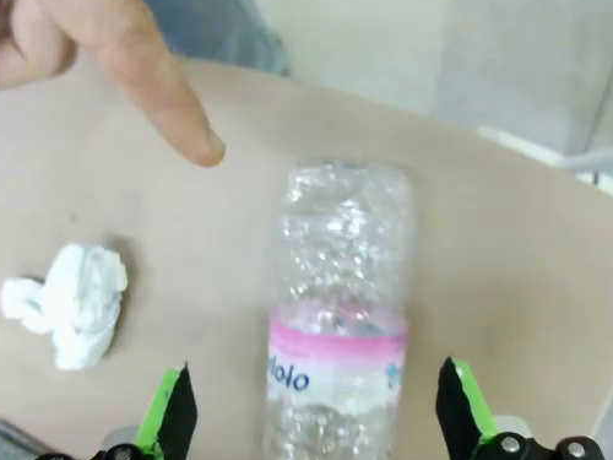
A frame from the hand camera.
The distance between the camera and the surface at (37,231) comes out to 22.3 centimeters.
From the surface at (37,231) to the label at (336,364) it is 18.2 centimeters.
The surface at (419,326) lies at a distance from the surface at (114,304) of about 14.6 centimeters.
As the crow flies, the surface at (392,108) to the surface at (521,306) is 10.9 centimeters.
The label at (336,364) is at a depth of 15.5 centimeters.
